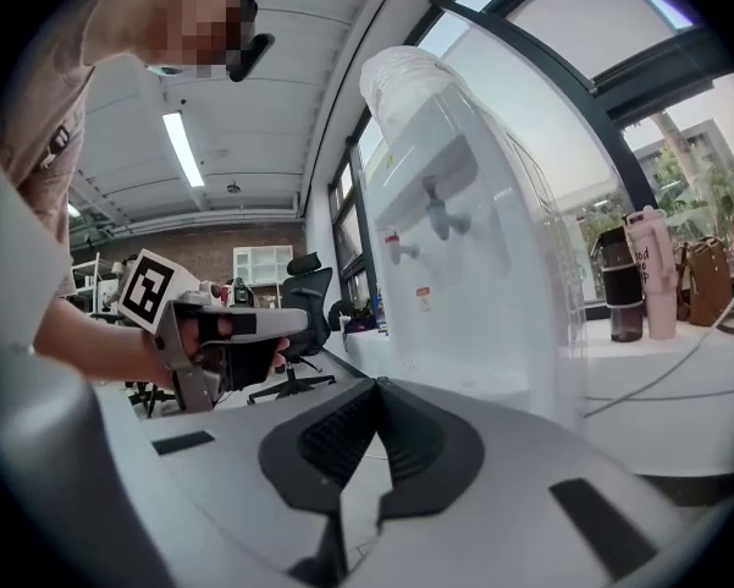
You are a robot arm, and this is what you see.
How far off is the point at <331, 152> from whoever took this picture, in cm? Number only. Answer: 199.7
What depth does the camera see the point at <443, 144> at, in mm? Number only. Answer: 179
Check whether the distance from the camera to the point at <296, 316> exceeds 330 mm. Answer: Nope.
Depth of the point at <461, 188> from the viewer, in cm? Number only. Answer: 20.5
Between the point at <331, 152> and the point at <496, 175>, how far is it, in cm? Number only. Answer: 257.9
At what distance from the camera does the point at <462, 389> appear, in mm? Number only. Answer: 184
